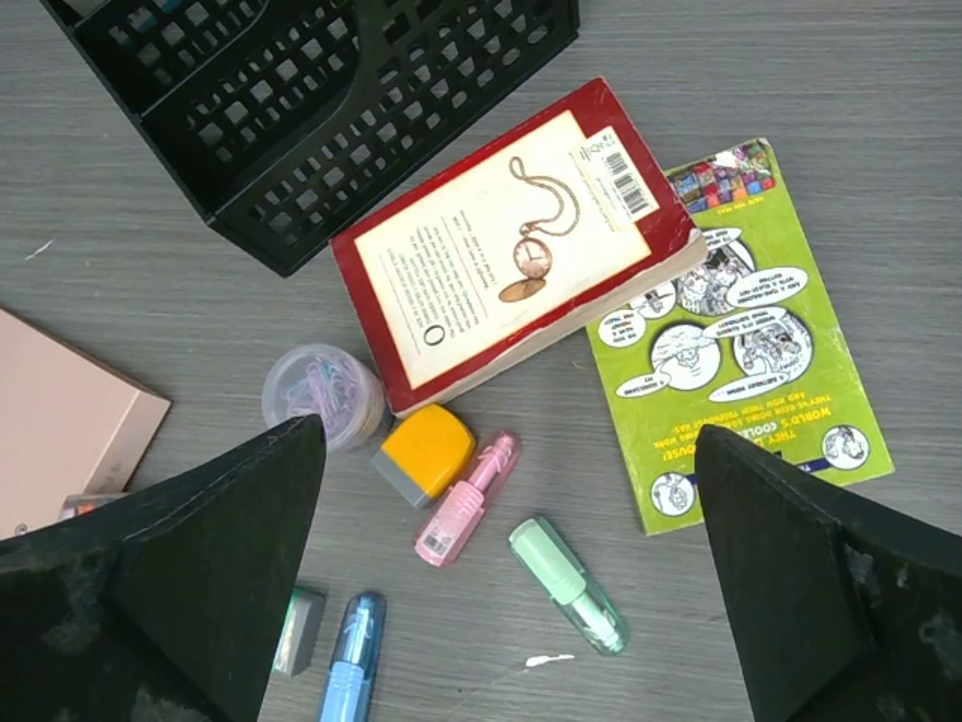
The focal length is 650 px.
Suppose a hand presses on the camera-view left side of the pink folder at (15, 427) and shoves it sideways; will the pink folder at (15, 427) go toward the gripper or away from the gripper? Toward the gripper
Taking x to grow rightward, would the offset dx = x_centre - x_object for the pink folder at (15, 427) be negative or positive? Positive
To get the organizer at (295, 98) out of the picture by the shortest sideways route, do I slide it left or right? Left
